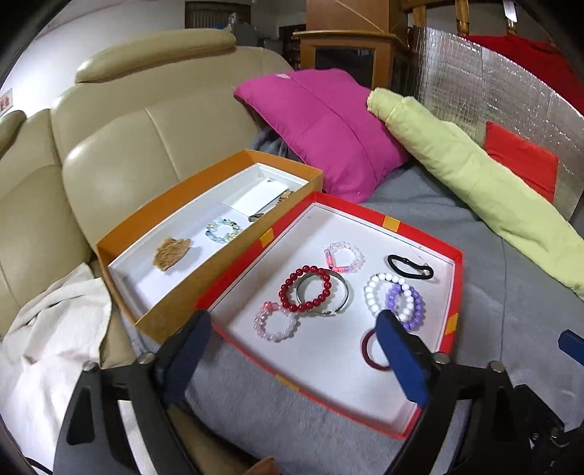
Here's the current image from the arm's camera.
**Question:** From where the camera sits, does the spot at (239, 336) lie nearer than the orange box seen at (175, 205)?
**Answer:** yes

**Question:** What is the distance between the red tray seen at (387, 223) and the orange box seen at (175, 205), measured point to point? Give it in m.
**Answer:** About 0.355 m.

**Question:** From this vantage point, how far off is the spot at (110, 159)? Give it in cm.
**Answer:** Around 29.6 cm.

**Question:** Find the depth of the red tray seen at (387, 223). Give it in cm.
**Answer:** 31.7 cm.

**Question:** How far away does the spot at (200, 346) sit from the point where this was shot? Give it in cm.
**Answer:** Its depth is about 8.8 cm.

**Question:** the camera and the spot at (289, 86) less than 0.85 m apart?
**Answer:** yes

